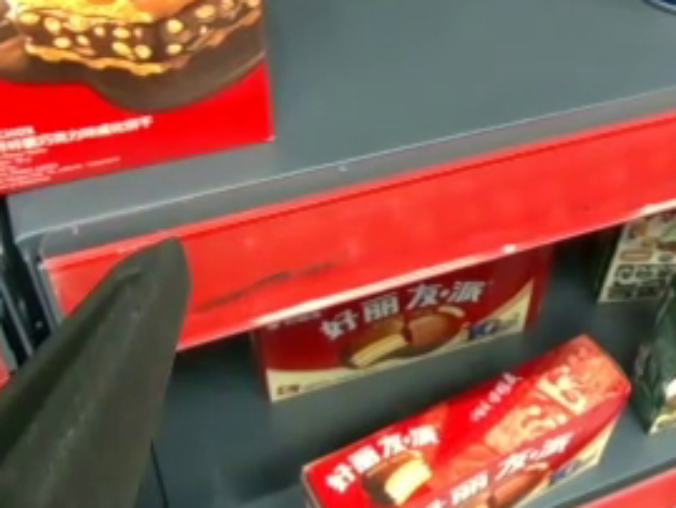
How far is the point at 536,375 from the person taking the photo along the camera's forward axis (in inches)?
20.12

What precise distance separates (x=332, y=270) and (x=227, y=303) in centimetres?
3.5

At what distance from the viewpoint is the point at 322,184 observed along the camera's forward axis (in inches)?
10.06

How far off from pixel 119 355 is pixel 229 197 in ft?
0.493

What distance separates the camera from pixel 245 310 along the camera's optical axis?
26.8 centimetres

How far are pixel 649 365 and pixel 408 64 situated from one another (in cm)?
36.8

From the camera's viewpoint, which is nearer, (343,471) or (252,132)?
(252,132)

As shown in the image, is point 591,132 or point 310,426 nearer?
point 591,132

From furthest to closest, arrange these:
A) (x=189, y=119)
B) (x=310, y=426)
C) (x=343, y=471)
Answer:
(x=310, y=426), (x=343, y=471), (x=189, y=119)

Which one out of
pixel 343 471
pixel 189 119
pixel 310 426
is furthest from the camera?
pixel 310 426

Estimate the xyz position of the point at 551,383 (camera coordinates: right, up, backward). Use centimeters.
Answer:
(13.5, -8.2, -50.6)

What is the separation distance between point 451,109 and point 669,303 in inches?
12.92

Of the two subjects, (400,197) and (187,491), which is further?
(187,491)

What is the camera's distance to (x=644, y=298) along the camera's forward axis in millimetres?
659

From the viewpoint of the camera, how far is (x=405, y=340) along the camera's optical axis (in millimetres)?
623

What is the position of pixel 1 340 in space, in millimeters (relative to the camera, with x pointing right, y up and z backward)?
(-96, -26, -254)

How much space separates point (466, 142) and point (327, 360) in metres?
0.371

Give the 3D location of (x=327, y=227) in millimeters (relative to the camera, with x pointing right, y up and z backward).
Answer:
(-2, 8, -259)

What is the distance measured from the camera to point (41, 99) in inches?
9.07

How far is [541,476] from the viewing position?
20.47 inches

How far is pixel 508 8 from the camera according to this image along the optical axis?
30.8cm

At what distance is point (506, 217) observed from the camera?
27.9cm

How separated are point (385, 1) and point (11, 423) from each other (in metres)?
0.254
